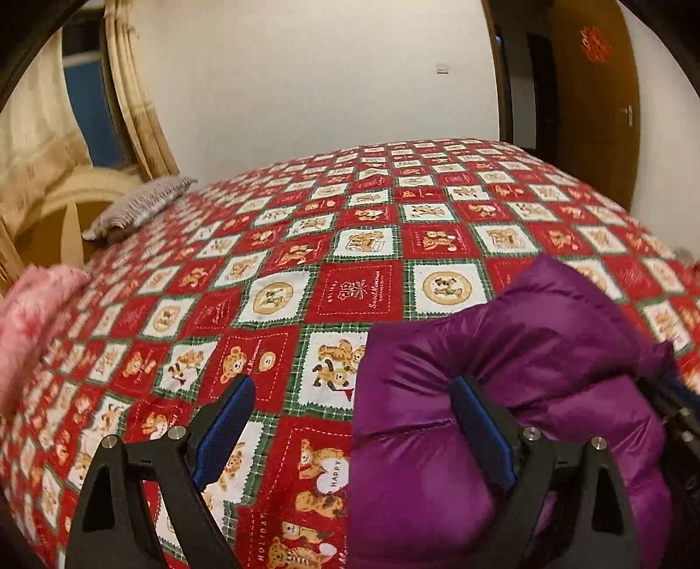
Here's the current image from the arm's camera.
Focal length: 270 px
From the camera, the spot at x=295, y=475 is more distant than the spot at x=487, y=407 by 0.075 metres.
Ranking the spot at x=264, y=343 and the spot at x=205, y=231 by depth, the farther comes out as the spot at x=205, y=231.
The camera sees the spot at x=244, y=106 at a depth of 1.443 metres.
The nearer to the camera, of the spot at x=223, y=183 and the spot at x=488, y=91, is the spot at x=223, y=183.
